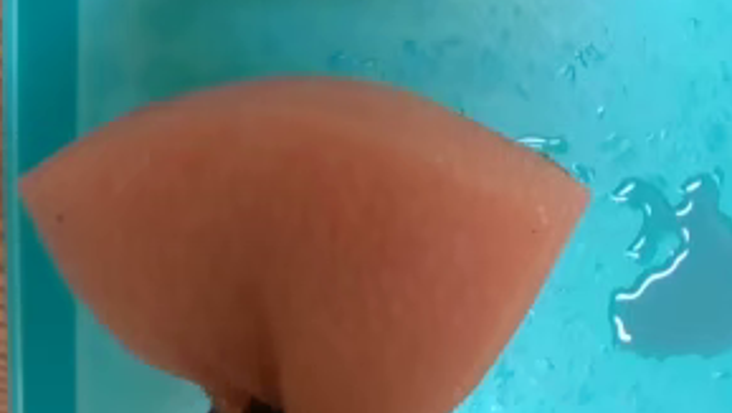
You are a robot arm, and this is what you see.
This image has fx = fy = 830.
As for the pinkish-orange foam sponge located at <300, 247> and the spot at pixel <568, 16>, the farther away is the spot at pixel <568, 16>.
Looking through the camera, the spot at pixel <393, 411> is about 8.4 centimetres away.
The Euclidean distance from the pinkish-orange foam sponge located at <300, 247> to the spot at pixel <393, 411> measures 1.9 centimetres.
For the spot at pixel <702, 122> versus the spot at pixel <203, 236>, closer to the camera is the spot at pixel <203, 236>.
